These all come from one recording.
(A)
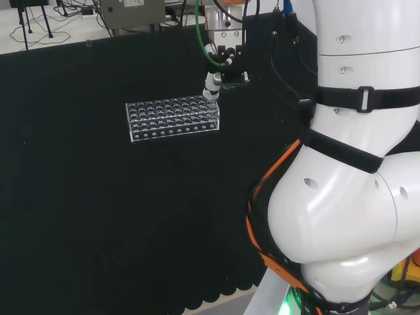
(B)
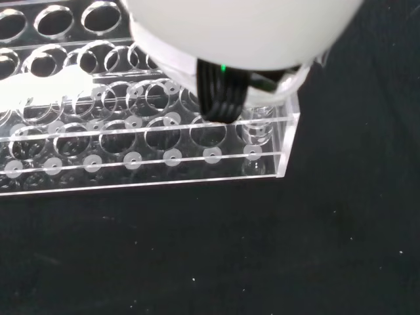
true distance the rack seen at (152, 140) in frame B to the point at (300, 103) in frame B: 3.7 inches
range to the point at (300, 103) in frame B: 9.8 inches
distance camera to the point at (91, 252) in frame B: 8.6 inches
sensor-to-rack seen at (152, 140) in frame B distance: 9.6 inches
